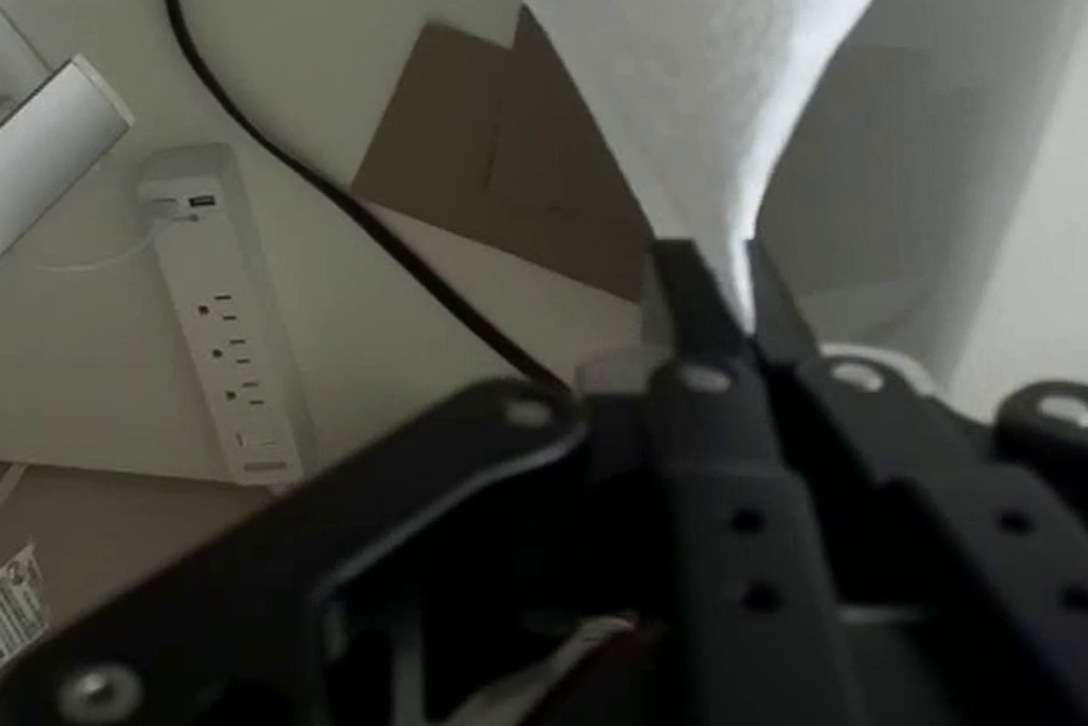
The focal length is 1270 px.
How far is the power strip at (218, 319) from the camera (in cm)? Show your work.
Physical span ~ 5.0 cm
Opposite edges: (180, 331), (273, 303)
Apparent span = sqrt((273 - 180)**2 + (331 - 303)**2) = 97 px
Distance from the camera = focal length * physical span / apparent span = 1270 * 5.0 / 97 = 65.5 cm
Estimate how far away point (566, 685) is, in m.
0.090
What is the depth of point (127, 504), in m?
0.731
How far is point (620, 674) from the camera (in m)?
0.090
